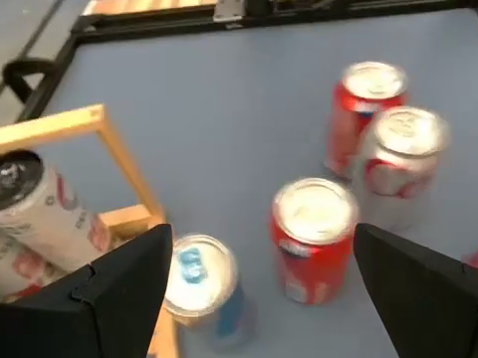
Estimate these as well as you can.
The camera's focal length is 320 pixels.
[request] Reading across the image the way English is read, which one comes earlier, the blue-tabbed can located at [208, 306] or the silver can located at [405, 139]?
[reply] the blue-tabbed can
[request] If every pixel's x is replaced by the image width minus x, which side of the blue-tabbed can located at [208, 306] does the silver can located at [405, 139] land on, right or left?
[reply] left
